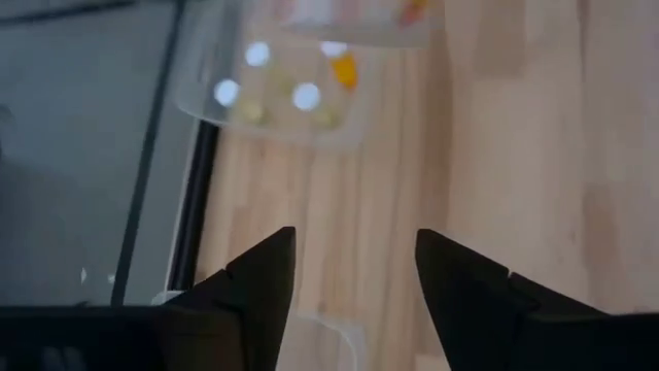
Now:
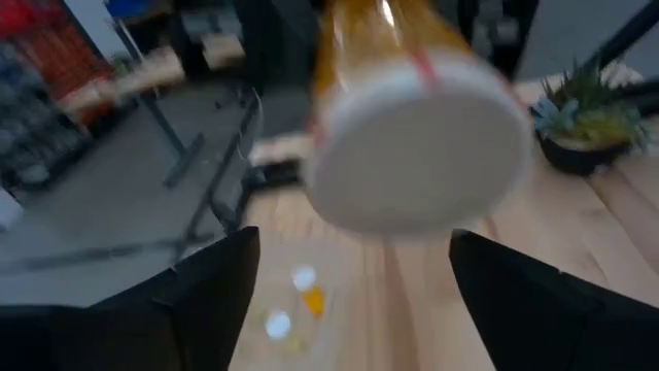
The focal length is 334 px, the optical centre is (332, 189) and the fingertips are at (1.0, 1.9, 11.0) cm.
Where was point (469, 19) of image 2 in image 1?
out of view
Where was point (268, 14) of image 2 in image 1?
out of view
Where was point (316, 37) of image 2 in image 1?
out of view
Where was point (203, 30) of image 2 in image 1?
out of view
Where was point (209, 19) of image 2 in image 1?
out of view
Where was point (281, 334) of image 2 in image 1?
[310, 105]
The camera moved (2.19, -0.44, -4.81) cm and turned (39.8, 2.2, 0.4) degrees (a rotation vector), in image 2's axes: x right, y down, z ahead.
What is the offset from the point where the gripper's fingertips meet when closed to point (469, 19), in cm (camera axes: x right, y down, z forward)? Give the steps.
Same point in image 1: out of view, so can't triangulate
Estimated depth ≈ 16.0 cm
Right of the camera = (x − centre x) × depth ÷ focal length = (469 − 332) × 16.0 ÷ 334 = 6.6 cm
Down from the camera = (y − centre y) × depth ÷ focal length = (19 − 189) × 16.0 ÷ 334 = -8.1 cm
From the fingertips = (right, down, depth) − fingertips = (6.6, -8.1, 16.0) − (1.0, 1.9, 11.0) = (5.6, -10.0, 5.0) cm
Between the fingers? no
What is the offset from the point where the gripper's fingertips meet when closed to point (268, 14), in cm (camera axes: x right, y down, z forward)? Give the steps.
Same point in image 1: out of view, so can't triangulate
Estimated depth ≈ 15.1 cm
Right of the camera = (x − centre x) × depth ÷ focal length = (268 − 332) × 15.1 ÷ 334 = -2.9 cm
Down from the camera = (y − centre y) × depth ÷ focal length = (14 − 189) × 15.1 ÷ 334 = -7.9 cm
From the fingertips = (right, down, depth) − fingertips = (-2.9, -7.9, 15.1) − (1.0, 1.9, 11.0) = (-3.9, -9.8, 4.1) cm
Between the fingers? no
